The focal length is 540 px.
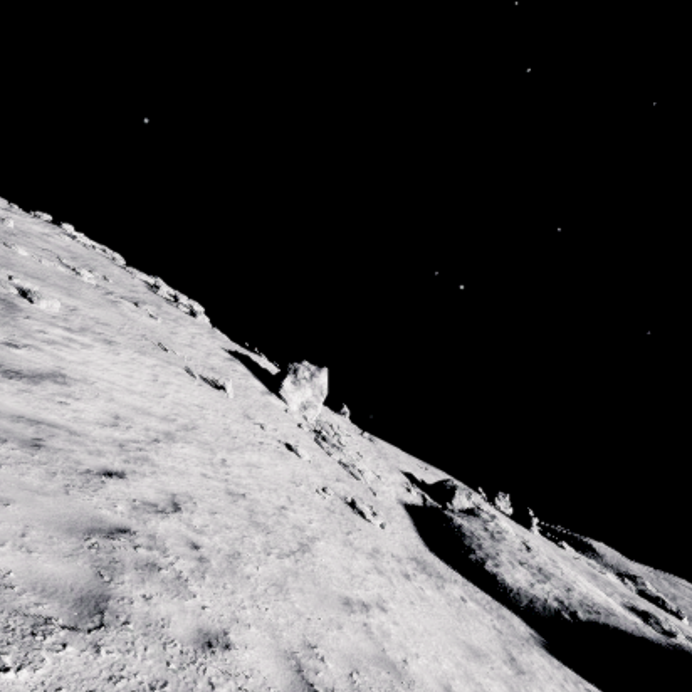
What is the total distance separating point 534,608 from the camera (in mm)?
20842

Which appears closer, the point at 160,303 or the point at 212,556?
the point at 212,556

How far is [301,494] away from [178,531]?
30.7 feet

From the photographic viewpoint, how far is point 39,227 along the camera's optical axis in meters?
36.2

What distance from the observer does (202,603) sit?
5303 millimetres

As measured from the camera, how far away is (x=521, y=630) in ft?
58.7

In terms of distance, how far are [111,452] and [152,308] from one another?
24.3 metres

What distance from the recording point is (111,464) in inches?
334

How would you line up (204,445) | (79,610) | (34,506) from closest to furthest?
(79,610)
(34,506)
(204,445)

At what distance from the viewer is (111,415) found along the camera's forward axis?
1178 centimetres

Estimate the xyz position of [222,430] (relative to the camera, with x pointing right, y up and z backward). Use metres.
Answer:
(-4.07, -2.90, -17.42)

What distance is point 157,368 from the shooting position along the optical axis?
64.8 feet

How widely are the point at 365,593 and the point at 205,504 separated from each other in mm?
3373

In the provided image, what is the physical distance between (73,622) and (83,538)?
160cm

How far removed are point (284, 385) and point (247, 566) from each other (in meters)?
24.0

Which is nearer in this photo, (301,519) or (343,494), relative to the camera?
(301,519)

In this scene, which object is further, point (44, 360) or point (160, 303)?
point (160, 303)

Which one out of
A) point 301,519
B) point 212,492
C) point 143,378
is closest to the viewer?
point 212,492

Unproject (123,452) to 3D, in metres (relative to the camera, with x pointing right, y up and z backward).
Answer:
(-4.13, -2.03, -9.73)

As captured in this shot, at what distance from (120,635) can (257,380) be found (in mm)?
27286

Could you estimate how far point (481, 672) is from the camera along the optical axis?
9.07 m

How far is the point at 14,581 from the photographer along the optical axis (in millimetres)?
3906

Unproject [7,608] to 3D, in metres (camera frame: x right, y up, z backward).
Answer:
(-2.39, -1.87, -3.55)
